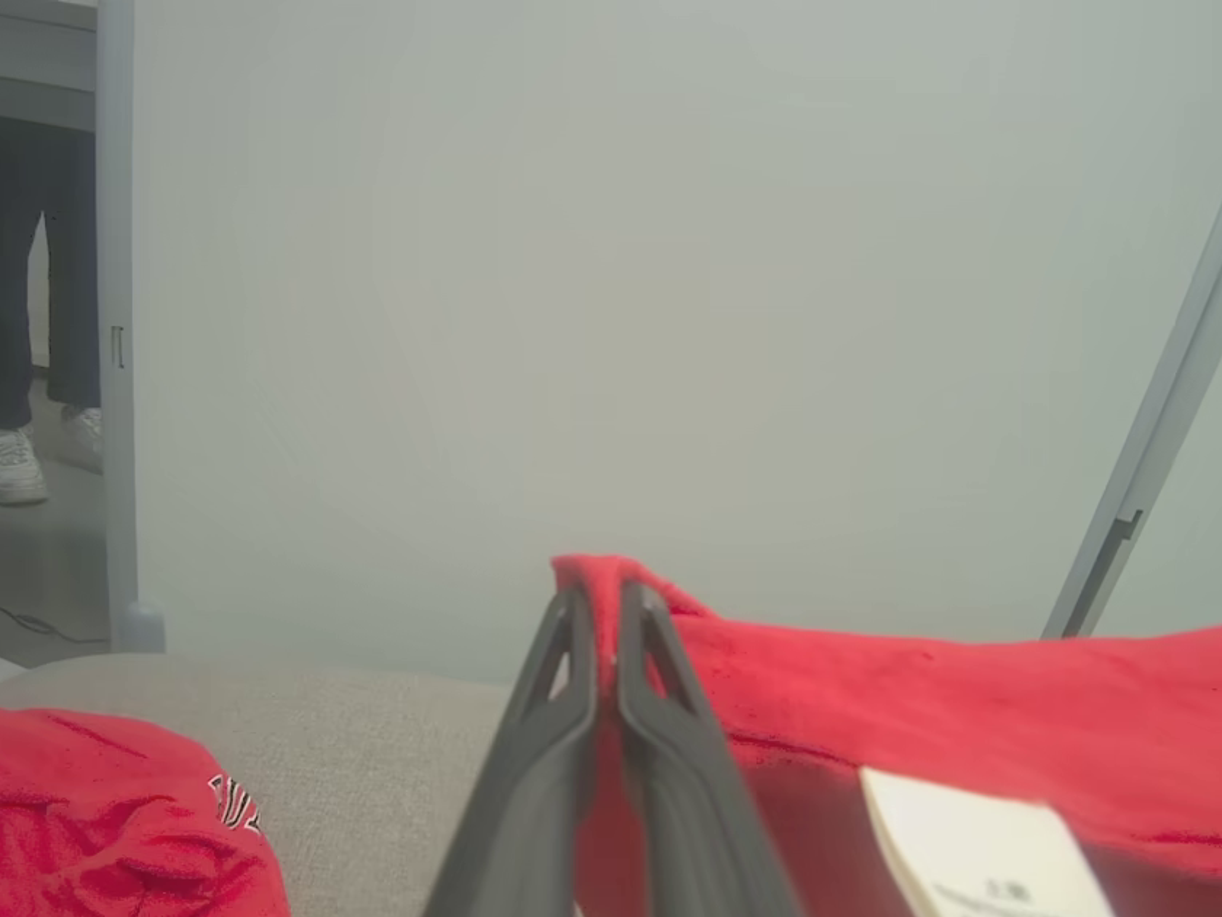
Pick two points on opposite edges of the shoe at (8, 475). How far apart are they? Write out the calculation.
True size ≈ 15.0 cm
Endpoints: (8, 430), (8, 504)
Size in the image = 504 - 430 = 74 px
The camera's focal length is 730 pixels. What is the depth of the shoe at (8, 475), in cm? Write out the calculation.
Distance from the camera = focal length × true size / size in the image = 730 × 15.0 / 74 = 148.0 cm
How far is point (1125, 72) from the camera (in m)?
0.614
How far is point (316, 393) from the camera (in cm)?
63.0
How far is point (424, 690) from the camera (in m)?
0.428
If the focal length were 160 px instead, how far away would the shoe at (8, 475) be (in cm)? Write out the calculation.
Distance from the camera = focal length × true size / size in the image = 160 × 15.0 / 74 = 32.4 cm
